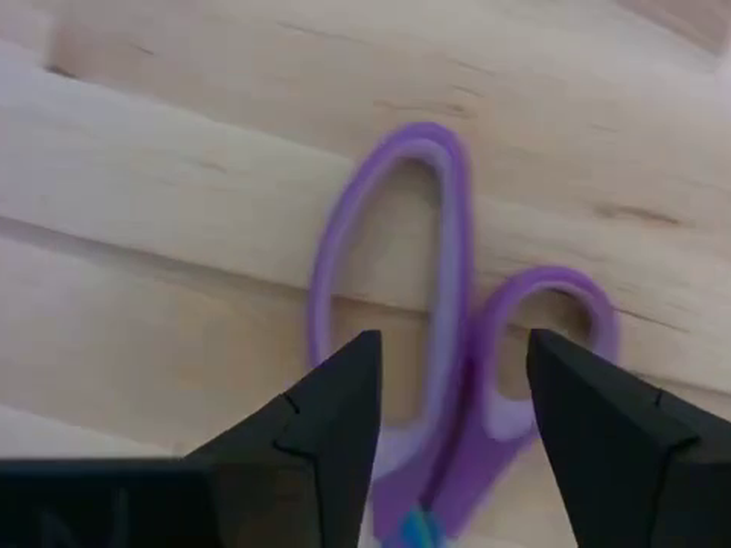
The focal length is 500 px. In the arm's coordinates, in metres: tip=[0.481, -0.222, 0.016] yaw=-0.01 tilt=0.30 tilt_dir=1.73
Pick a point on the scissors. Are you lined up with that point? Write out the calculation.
Scissors: at (443, 455)
Spot straight below the gripper: (467, 348)
Offset right in the picture ~ -0.006 m
Offset up in the picture ~ -0.026 m
Picture right, in the arm's axes = (cos(yaw), sin(yaw)) = (cos(-0.01), sin(-0.01)) = (1.000, -0.010)
Picture up, in the arm's axes = (-sin(yaw), cos(yaw)) = (0.010, 1.000)
Move = offset right * picture right + offset up * picture up = -0.006 * (1.000, -0.010) + (-0.026) * (0.010, 1.000) = (-0.006, -0.026) m
Goal = tip + move = (0.481, -0.222) + (-0.006, -0.026) = (0.475, -0.248) m
Distance to move = sqrt((-0.006)**2 + (-0.026)**2) = 0.027 m
Lined up (within 0.02 m)? 0.027 >= 0.02, so no
